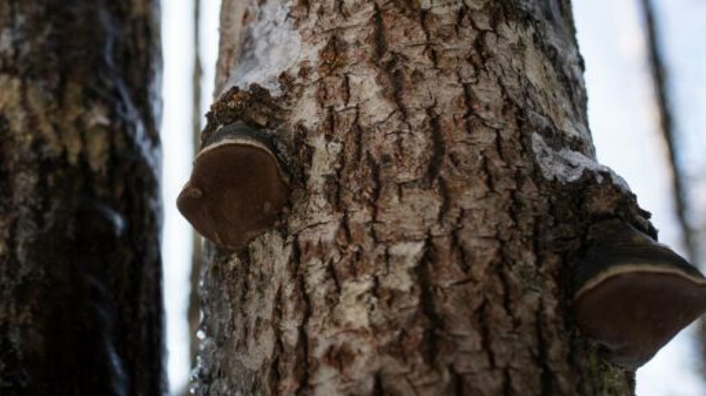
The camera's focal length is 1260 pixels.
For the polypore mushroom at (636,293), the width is 95 millimeters.
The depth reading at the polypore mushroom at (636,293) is 899 millimeters.
